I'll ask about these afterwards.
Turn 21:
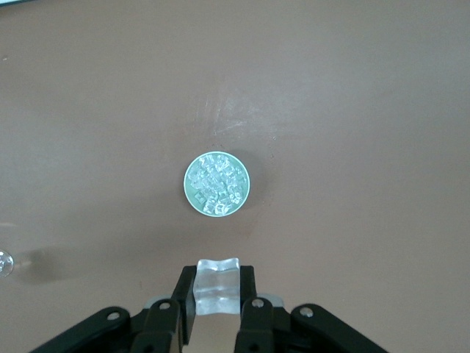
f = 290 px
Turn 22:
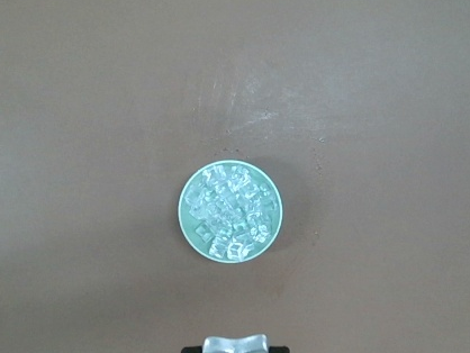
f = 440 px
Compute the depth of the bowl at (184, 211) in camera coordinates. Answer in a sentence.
The camera is separated from the bowl at (184, 211) by 0.570 metres.
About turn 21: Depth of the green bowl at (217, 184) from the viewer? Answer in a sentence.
The distance between the lens and the green bowl at (217, 184) is 0.594 metres.
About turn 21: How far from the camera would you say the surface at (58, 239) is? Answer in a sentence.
The camera is separated from the surface at (58, 239) by 0.648 metres.
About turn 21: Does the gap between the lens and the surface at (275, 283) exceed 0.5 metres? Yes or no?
yes
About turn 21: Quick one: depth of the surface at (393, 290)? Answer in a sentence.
The camera sees the surface at (393, 290) at a depth of 0.664 metres.
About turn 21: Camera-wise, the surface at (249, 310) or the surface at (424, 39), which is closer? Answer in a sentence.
Weighing the surface at (249, 310) against the surface at (424, 39) for camera distance, the nearer is the surface at (249, 310).
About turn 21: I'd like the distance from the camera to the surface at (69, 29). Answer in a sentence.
Looking through the camera, the surface at (69, 29) is about 0.590 metres away.
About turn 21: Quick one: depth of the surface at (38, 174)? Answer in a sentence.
The surface at (38, 174) lies at roughly 0.629 metres from the camera.
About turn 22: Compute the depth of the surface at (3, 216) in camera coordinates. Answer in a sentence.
The surface at (3, 216) appears at a camera distance of 0.635 metres.
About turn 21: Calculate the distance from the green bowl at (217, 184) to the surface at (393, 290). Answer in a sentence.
The vector from the green bowl at (217, 184) to the surface at (393, 290) has a length of 0.486 metres.
